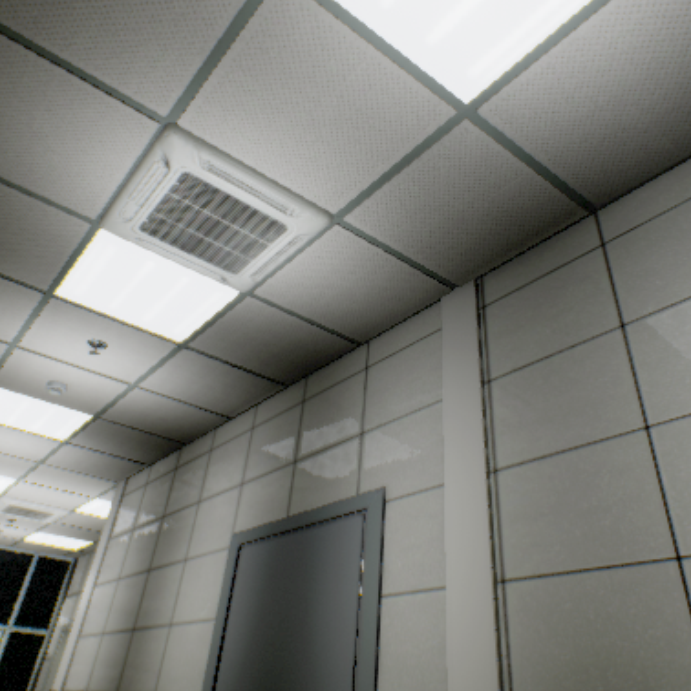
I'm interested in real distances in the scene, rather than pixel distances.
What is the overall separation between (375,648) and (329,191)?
2.36 meters

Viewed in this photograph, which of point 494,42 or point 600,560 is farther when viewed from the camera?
point 600,560

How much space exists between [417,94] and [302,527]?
2989 millimetres

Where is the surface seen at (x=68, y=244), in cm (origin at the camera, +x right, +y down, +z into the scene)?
(-170, -65, 365)

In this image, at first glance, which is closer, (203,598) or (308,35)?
(308,35)

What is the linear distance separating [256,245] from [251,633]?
103 inches

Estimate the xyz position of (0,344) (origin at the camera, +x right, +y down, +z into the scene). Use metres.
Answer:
(-2.76, -0.05, 4.91)

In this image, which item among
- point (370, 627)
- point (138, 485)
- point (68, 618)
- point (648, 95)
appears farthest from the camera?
point (68, 618)

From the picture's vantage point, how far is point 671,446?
91.2 inches

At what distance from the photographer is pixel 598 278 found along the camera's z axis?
2.85m

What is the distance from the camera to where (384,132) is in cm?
265

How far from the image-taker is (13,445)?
7062 mm

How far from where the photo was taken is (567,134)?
2.55m

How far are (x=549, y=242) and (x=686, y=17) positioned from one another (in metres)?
1.38

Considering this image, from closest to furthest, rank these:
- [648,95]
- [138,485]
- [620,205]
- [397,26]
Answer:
[397,26] → [648,95] → [620,205] → [138,485]

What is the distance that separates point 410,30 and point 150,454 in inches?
232

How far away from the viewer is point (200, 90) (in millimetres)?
2536

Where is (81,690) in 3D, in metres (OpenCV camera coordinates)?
(-2.54, 3.26, 6.43)

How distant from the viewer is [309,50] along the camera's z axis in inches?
90.6

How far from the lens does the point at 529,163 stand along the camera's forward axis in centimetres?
275

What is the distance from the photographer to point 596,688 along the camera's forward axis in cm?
230

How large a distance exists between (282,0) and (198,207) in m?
1.31

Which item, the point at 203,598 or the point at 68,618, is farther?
the point at 68,618
